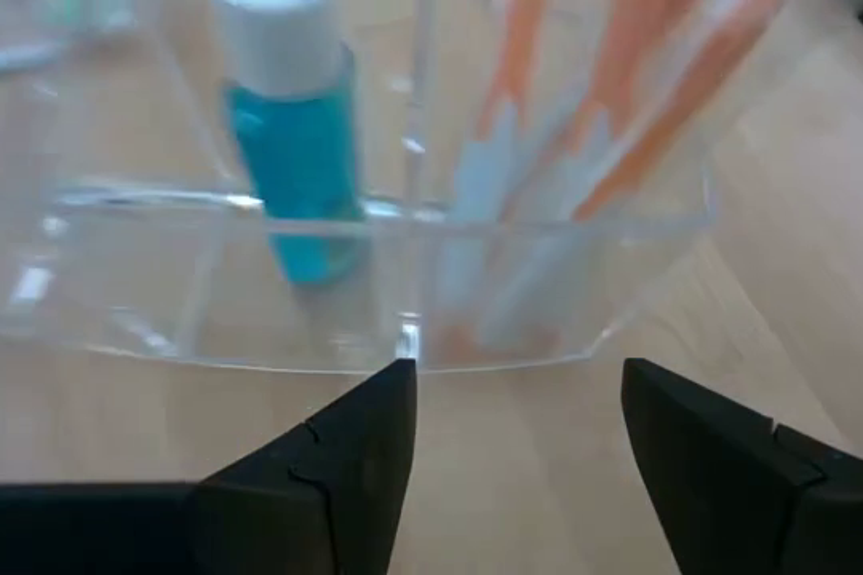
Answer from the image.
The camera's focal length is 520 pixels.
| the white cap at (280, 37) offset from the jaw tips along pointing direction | 0.019 meters. |
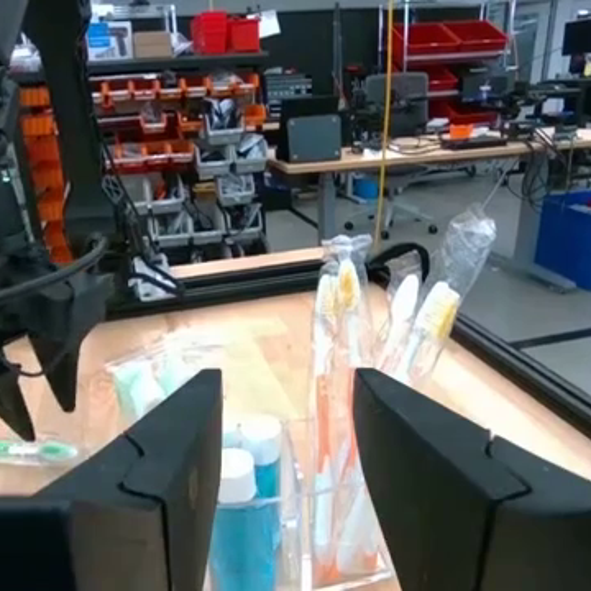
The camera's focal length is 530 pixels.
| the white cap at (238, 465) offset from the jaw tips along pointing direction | 0.135 meters. |
